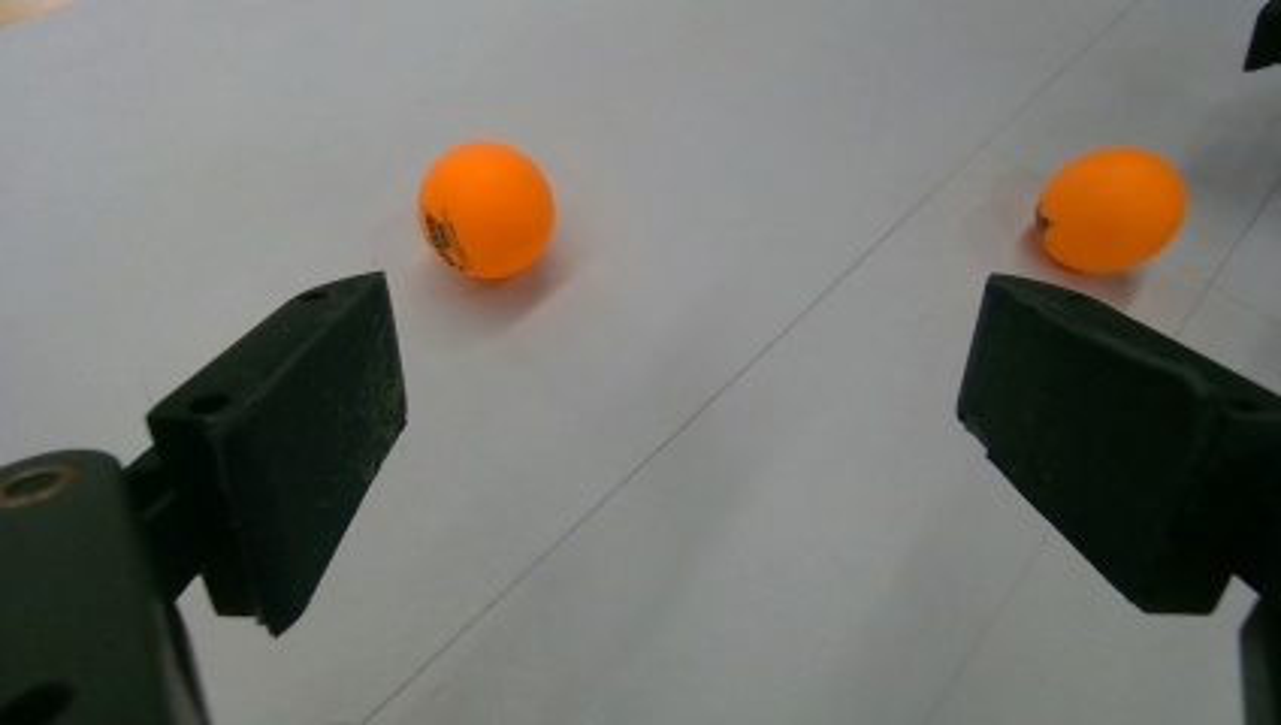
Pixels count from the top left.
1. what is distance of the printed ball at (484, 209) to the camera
18.0cm.
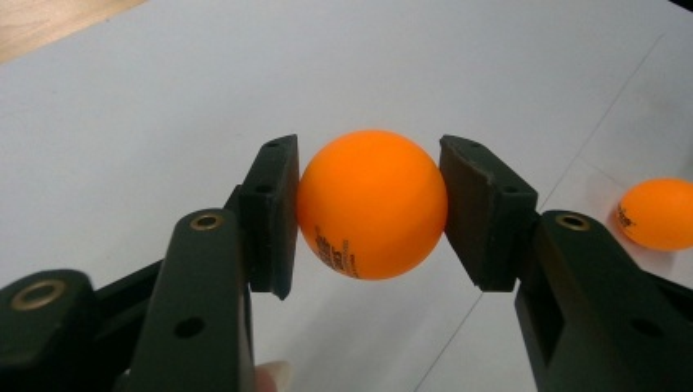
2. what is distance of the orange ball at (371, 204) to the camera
9.6cm.
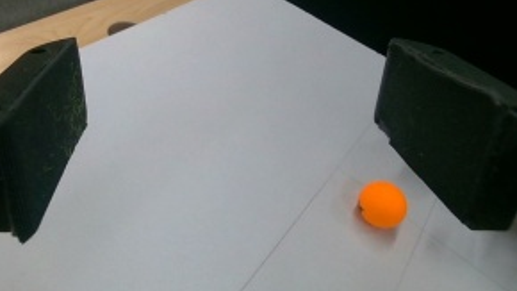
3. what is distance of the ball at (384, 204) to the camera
32.6cm.
